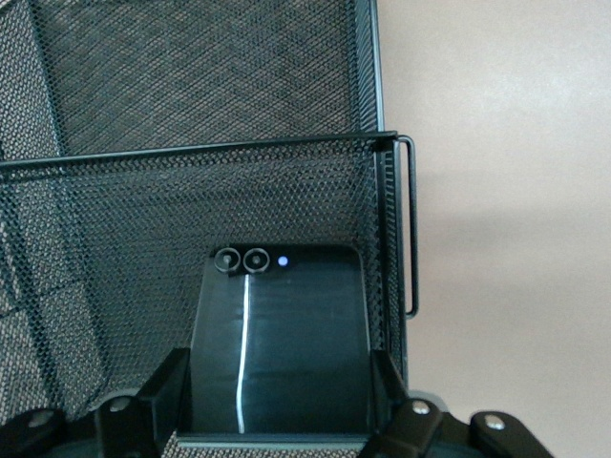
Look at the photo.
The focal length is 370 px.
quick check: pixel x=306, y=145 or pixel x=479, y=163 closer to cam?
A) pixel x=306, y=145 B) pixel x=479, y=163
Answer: A)
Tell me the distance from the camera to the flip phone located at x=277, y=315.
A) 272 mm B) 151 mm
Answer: B)
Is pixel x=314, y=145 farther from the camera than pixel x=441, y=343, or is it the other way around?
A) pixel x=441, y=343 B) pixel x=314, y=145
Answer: A)
